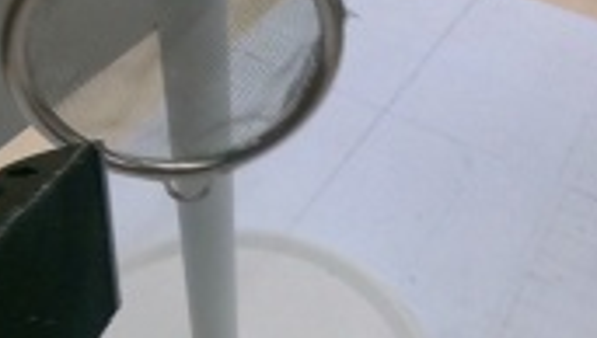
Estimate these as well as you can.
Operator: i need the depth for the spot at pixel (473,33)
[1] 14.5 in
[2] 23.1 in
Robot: [2]
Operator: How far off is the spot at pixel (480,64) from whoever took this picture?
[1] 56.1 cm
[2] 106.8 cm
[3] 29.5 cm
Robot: [1]
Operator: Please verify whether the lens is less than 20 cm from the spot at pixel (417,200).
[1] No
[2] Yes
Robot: [1]
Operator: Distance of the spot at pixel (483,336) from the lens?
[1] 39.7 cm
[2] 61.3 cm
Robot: [1]
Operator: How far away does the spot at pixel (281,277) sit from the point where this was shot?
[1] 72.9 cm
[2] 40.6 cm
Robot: [2]
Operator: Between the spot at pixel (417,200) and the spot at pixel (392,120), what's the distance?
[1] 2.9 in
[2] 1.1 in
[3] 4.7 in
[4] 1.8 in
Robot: [1]
